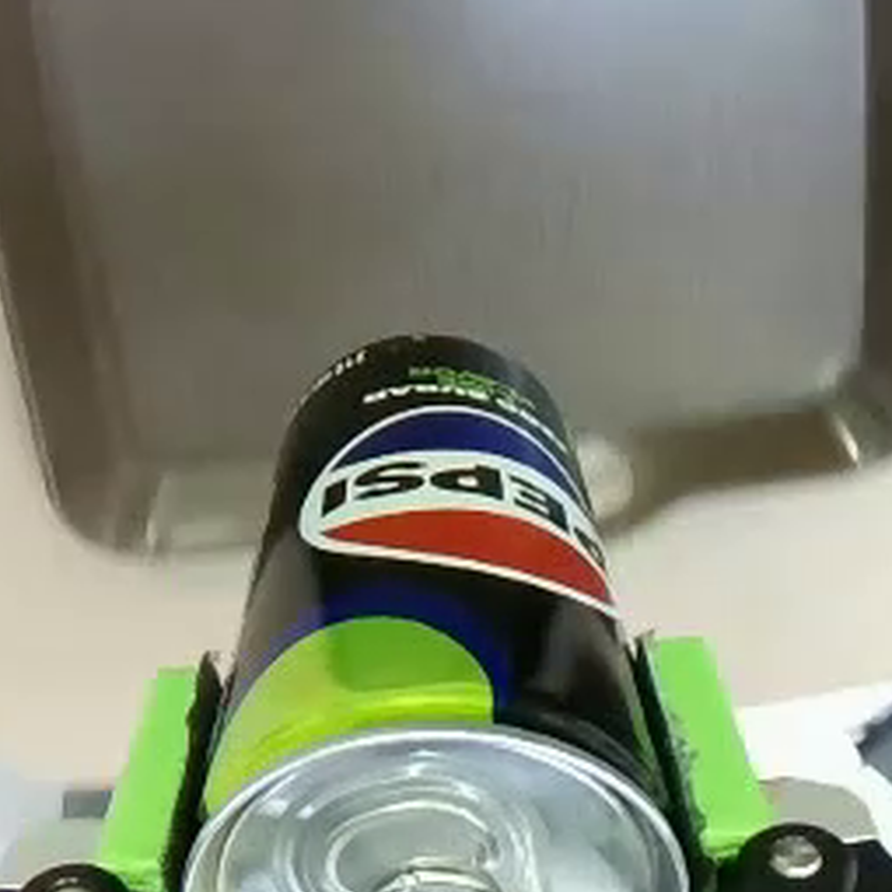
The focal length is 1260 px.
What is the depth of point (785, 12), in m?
0.36
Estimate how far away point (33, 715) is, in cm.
45.5
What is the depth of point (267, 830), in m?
0.11
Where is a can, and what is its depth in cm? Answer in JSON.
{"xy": [435, 876], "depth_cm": 11.1}
